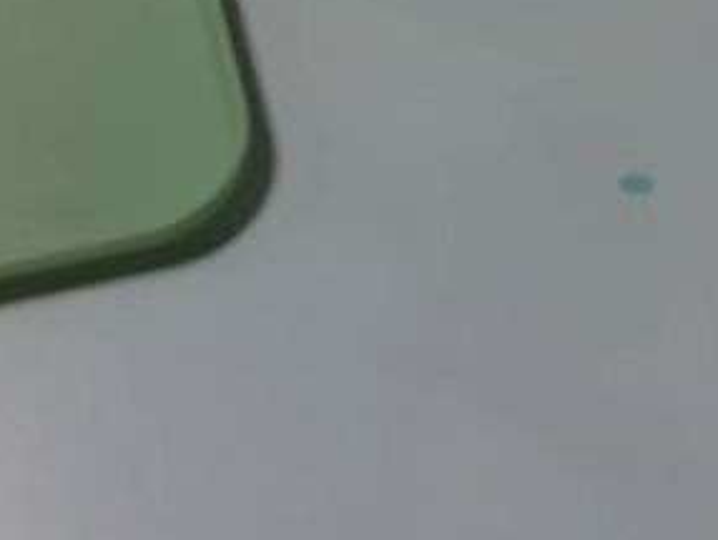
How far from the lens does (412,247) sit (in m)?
0.395

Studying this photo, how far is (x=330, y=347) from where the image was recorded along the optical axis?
1.251 feet

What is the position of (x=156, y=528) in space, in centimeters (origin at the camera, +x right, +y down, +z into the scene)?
(-4.6, 5.9, 36.0)

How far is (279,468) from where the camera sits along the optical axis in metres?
0.367

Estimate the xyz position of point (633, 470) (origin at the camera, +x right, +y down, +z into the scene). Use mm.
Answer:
(65, 47, 367)

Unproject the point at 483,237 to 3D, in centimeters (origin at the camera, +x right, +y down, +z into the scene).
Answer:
(3.2, -0.8, 39.6)

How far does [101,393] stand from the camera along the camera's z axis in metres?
0.376

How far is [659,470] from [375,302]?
8.0cm

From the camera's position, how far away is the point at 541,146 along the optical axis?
1.343ft

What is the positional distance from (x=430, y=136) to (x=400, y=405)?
0.256ft

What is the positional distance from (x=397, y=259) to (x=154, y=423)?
0.073m

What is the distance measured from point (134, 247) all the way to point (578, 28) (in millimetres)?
140

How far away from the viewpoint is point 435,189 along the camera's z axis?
403 millimetres

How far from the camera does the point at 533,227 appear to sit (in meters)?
0.398

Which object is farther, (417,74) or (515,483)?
(417,74)

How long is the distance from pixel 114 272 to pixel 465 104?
4.13 inches

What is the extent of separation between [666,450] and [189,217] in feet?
0.436

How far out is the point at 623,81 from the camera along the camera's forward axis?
1.376 feet

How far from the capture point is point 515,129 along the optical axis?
412 mm
